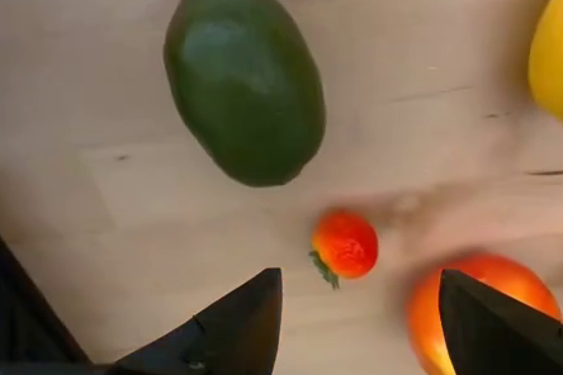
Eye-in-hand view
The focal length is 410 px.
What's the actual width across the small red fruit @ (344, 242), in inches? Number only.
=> 1.4
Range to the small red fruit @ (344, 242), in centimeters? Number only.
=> 19.8
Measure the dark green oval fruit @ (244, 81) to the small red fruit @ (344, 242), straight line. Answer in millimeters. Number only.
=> 97
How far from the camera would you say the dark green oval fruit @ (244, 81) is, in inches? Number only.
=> 5.0
